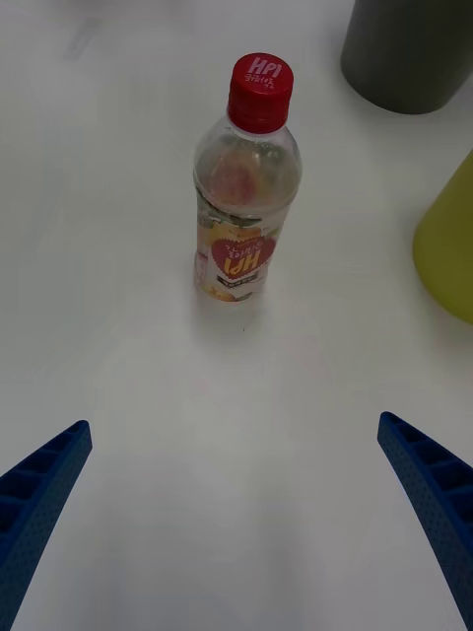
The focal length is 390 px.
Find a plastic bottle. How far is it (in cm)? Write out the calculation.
Position in the image: (245, 188)
Opposite edges: (194, 178), (301, 178)
Size in the image = 301 - 194 = 107 px
Actual size ~ 6.4 cm
Distance from the camera = focal length * actual size / size in the image = 390 * 6.4 / 107 = 23.3 cm
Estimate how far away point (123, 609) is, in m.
0.27
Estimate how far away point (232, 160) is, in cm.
21.1
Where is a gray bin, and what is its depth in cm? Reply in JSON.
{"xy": [415, 49], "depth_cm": 40.3}
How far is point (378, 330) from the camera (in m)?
0.37
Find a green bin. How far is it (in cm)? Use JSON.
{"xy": [448, 247], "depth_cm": 34.6}
